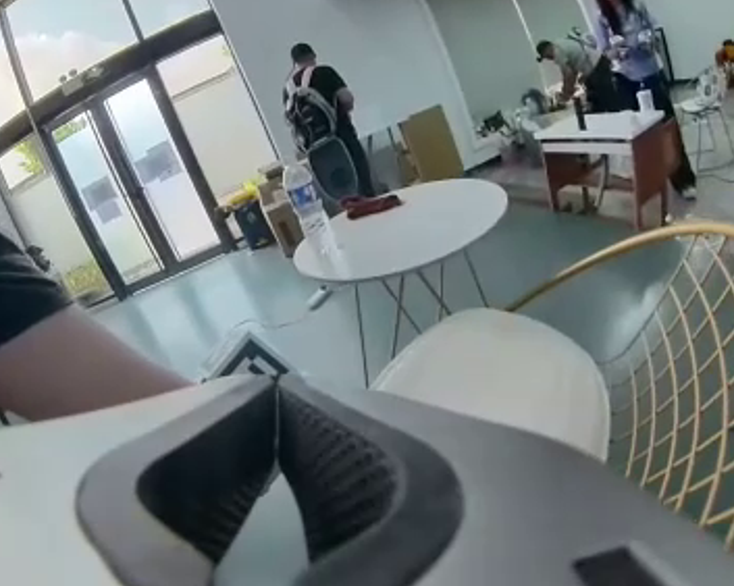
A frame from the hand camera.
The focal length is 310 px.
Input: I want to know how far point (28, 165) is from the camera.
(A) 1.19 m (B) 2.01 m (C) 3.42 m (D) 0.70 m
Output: (B) 2.01 m
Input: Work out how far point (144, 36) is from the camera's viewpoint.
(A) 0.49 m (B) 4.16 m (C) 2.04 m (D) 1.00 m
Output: (C) 2.04 m
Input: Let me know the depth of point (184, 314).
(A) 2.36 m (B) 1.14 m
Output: (A) 2.36 m
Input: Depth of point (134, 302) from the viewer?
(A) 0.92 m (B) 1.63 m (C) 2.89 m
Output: (C) 2.89 m
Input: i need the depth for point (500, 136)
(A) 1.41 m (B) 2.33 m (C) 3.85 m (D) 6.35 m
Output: (C) 3.85 m
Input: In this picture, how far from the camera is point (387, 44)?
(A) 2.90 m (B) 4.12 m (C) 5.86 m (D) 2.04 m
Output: (A) 2.90 m
